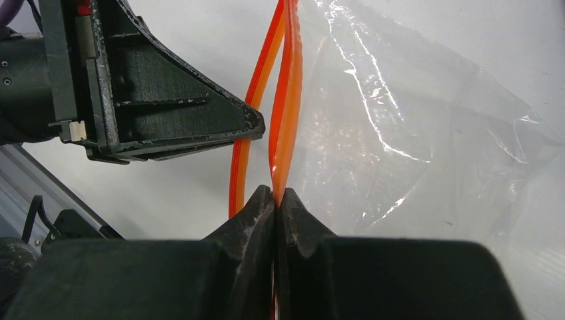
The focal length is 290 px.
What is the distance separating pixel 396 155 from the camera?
0.938ft

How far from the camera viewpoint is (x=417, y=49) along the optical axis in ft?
0.958

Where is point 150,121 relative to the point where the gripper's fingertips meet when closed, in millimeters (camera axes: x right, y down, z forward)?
(-69, -39, 8)

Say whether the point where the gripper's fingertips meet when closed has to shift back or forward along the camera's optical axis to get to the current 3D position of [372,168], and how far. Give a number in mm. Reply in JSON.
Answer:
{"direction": "forward", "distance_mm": 142}

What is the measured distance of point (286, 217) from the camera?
0.324 ft

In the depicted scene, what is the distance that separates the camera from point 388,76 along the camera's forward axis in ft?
0.975

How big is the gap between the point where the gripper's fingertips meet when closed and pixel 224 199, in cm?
19.6

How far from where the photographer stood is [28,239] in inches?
16.02

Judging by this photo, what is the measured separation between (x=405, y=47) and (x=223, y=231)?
0.289 meters

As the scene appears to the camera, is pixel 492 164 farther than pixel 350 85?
No

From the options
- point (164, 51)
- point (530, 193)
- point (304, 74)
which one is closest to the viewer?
point (164, 51)

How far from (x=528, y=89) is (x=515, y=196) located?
3.90 inches

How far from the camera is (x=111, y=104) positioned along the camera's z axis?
14.5 centimetres

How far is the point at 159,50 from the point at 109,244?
15.0 centimetres

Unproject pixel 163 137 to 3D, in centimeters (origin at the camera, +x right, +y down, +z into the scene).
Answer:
(-6.4, -1.2, 15.7)

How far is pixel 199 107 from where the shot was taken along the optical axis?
163 millimetres

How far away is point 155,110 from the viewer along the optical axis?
0.158 metres

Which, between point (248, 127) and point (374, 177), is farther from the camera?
point (374, 177)

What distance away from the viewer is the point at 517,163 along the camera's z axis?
25.6 cm

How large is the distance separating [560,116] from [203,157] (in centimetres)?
35.5

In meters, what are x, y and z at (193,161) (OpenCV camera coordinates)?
(-0.106, 0.003, 0.350)

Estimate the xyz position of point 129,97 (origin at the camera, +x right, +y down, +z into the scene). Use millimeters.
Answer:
(-82, -33, 155)

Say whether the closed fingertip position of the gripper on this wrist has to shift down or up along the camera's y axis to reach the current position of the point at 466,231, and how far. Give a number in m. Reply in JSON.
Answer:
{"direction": "down", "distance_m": 0.048}

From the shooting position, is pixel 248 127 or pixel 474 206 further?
pixel 474 206

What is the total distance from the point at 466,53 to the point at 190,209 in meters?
0.339

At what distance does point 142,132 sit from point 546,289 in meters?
0.334

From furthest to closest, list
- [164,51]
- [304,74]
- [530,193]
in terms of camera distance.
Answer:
[304,74]
[530,193]
[164,51]
